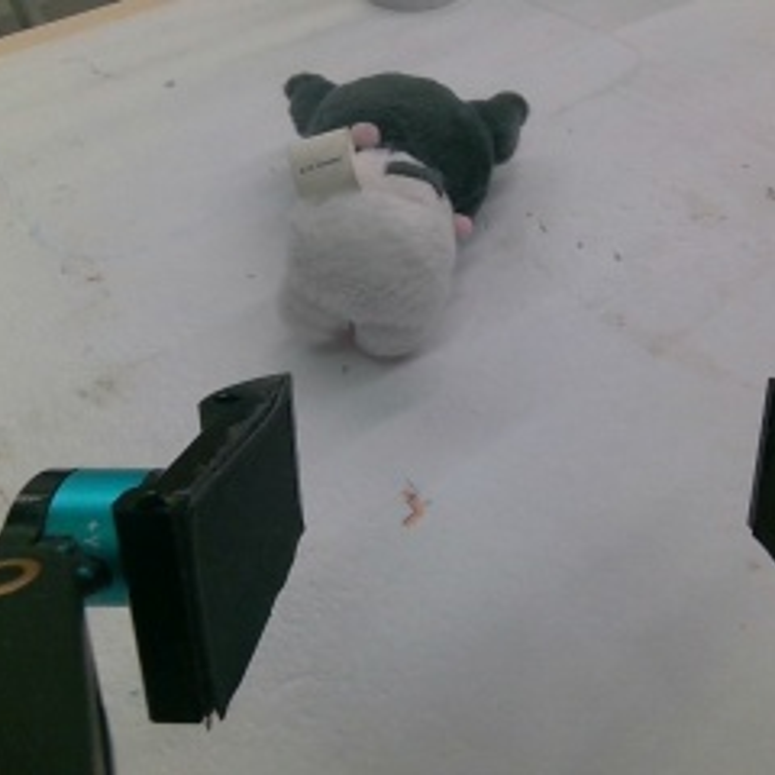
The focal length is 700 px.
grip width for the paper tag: 1.6 cm
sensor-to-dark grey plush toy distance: 22.2 cm
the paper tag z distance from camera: 18.5 cm
